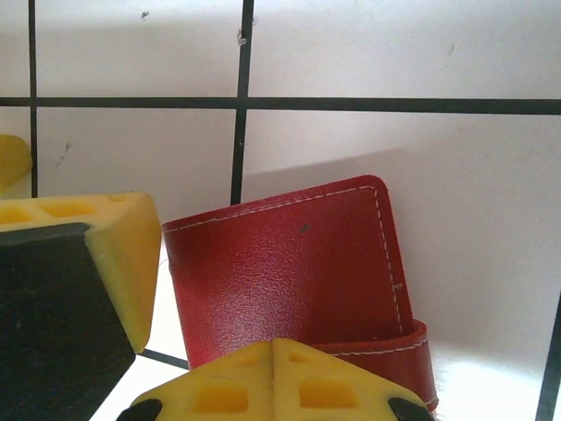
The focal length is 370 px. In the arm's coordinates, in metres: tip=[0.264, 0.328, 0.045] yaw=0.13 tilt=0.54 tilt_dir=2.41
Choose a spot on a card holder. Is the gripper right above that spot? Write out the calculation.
Card holder: pixel (292, 278)
Going straight down, the gripper lands at: (291, 339)
Error right in the picture ~ 0.001 m
Error up in the picture ~ 0.018 m
Picture right, in the arm's axes = (cos(yaw), sin(yaw)) = (cos(0.13), sin(0.13)) = (0.992, 0.130)
Picture up, in the arm's axes = (-sin(yaw), cos(yaw)) = (-0.130, 0.992)
Move = error right * picture right + error up * picture up = 0.001 * (0.992, 0.130) + 0.018 * (-0.130, 0.992) = (-0.001, 0.018) m
Target = tip + move = (0.264, 0.328) + (-0.001, 0.018) = (0.263, 0.346) m
Length of the move = sqrt((-0.001)**2 + 0.018**2) = 0.018 m
Lined up (within 0.02 m)? 0.018 < 0.02, so yes
